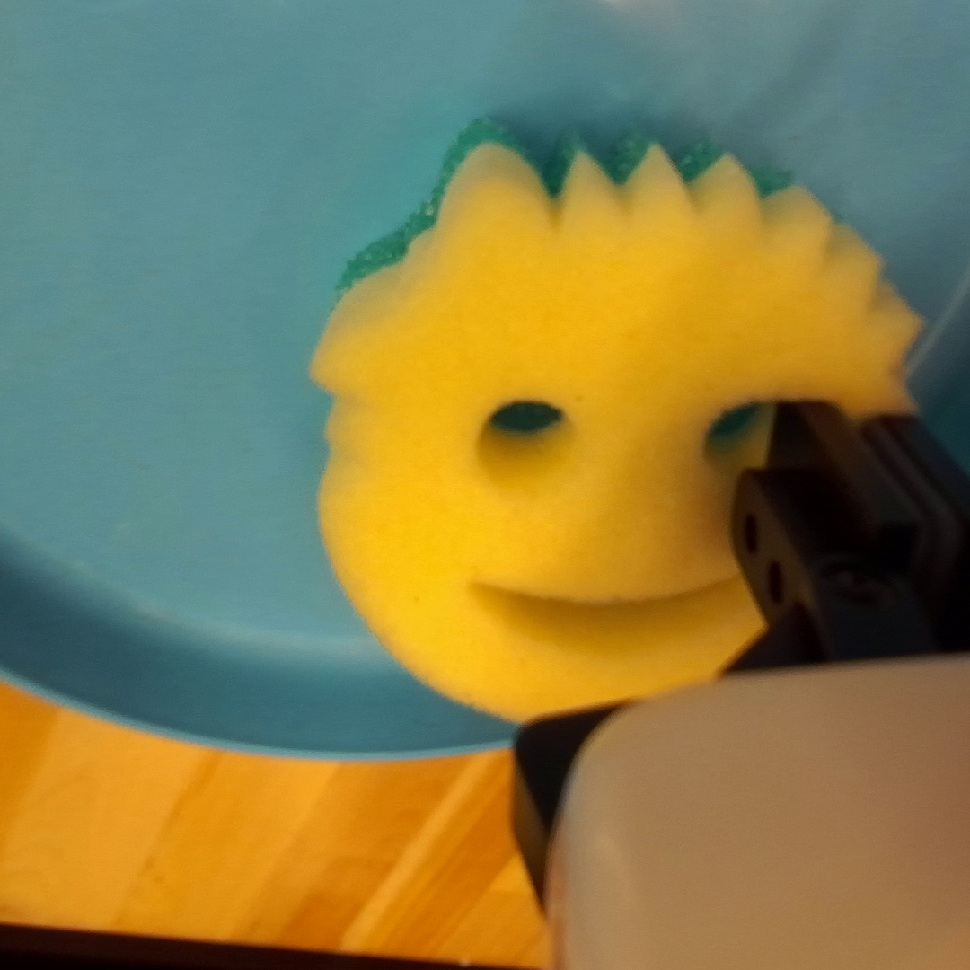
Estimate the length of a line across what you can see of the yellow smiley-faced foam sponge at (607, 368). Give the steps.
Actual size ≈ 9.6 cm
Opposite edges: (407, 668), (743, 168)
Size in the image = √((743 − 407)² + (668 − 168)²) = 602 px
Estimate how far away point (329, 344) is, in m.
0.14
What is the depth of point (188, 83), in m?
0.15
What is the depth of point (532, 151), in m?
0.16
